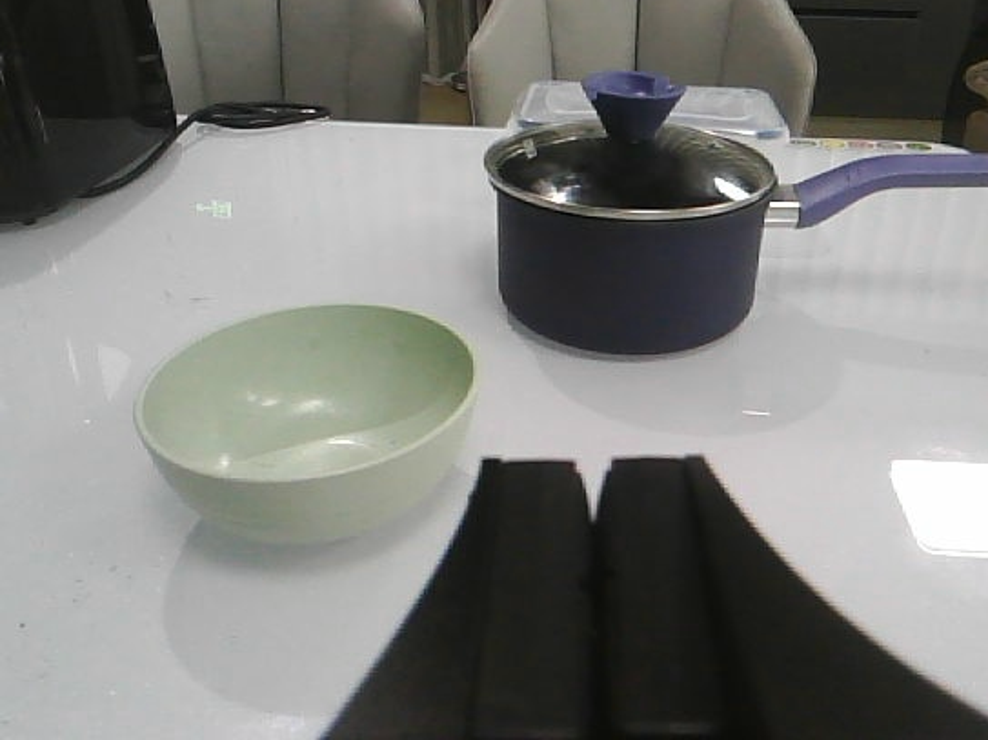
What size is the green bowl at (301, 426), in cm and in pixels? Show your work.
True size: about 12.3 cm
Edges: (137, 424), (466, 424)
Apparent size = 466 - 137 = 329 px
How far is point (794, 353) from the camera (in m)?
0.516
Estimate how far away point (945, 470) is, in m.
0.423
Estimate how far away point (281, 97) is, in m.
1.534
